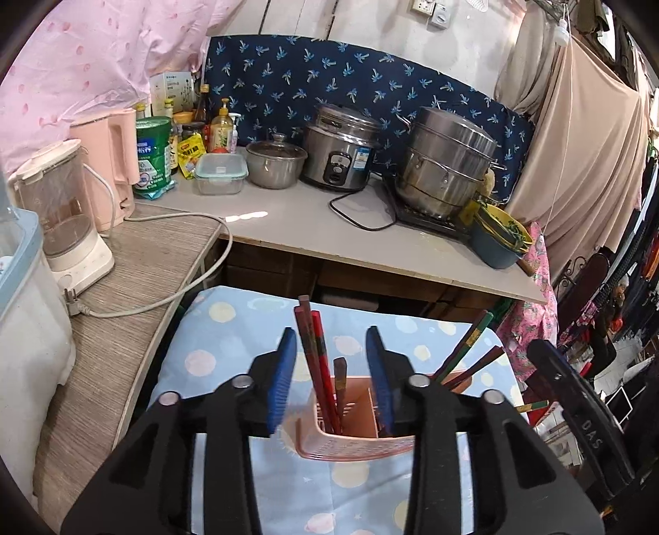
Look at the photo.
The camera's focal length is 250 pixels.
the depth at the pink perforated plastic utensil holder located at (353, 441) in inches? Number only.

7.1

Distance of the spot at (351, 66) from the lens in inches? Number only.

28.4

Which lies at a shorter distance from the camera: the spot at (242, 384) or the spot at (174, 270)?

spot at (242, 384)

